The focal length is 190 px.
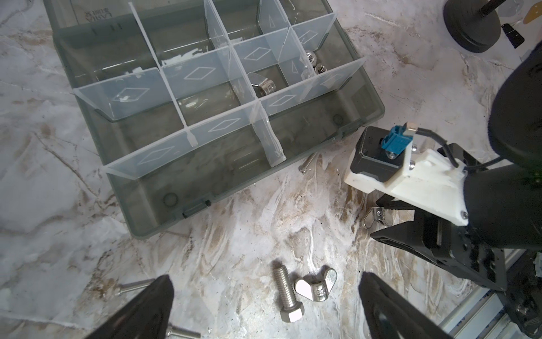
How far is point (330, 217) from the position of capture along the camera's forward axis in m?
0.249

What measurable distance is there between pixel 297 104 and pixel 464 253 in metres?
0.220

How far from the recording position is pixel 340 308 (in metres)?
0.232

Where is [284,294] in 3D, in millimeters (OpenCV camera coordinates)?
(18, 119, 209)

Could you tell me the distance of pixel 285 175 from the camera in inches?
9.71

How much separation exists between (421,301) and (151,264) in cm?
33.8

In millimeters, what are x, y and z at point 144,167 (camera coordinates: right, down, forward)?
(-126, -9, 195)

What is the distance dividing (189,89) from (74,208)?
168 millimetres

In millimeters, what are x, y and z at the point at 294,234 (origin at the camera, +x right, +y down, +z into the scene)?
(32, 66, 236)

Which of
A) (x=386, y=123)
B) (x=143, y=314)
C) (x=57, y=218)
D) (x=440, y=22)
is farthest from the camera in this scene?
(x=440, y=22)

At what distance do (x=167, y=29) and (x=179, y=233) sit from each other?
0.220 metres

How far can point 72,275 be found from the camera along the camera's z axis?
0.187 meters

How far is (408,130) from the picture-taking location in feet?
0.474

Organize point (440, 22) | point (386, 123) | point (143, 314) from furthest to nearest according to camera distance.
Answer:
point (440, 22) > point (386, 123) > point (143, 314)

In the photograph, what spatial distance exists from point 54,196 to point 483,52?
2.273 feet

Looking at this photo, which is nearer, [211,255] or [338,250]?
[211,255]

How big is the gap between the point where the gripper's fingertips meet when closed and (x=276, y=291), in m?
0.146

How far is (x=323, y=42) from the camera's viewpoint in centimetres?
27.0

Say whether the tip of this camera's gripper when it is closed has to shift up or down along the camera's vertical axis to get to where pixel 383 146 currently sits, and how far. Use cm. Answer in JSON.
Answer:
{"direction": "up", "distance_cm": 7.4}

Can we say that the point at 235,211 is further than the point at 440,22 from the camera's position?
No

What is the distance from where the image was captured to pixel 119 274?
195mm

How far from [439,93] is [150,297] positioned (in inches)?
17.92

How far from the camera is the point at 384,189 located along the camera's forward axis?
160 mm

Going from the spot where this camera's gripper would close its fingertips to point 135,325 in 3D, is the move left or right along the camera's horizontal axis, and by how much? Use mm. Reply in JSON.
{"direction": "left", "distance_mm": 47}

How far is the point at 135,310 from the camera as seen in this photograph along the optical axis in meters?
0.072

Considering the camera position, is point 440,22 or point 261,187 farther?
point 440,22

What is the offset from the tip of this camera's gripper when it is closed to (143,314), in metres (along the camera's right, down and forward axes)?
(-0.047, -0.002, -0.021)
